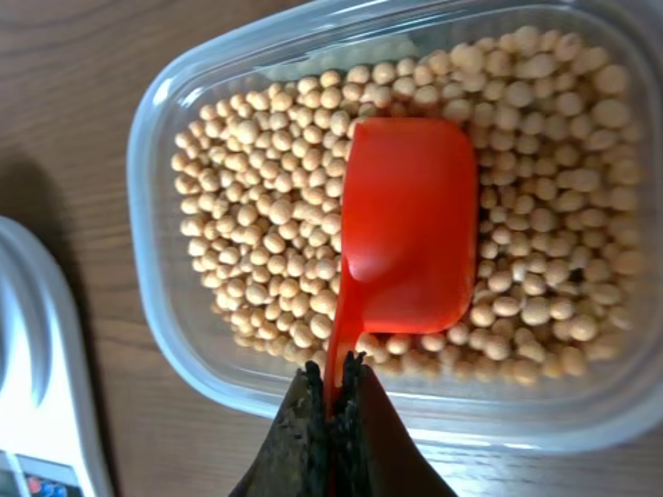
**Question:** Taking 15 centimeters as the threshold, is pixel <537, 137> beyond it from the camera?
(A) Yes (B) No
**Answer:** (B) No

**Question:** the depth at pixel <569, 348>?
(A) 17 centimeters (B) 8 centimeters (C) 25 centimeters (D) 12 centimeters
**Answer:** (D) 12 centimeters

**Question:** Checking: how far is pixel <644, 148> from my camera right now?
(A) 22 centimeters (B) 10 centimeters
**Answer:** (B) 10 centimeters

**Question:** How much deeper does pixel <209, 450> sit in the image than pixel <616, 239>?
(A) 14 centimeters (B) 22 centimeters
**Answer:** (A) 14 centimeters

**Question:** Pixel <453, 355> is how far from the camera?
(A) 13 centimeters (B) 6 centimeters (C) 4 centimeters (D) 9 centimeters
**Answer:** (A) 13 centimeters

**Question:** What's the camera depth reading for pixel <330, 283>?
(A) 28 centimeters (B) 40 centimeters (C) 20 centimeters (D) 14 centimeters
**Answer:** (D) 14 centimeters

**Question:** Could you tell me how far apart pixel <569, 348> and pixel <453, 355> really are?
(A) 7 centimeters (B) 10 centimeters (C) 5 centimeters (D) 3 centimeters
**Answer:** (D) 3 centimeters

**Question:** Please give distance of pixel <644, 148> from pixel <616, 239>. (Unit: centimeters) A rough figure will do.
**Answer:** 2 centimeters

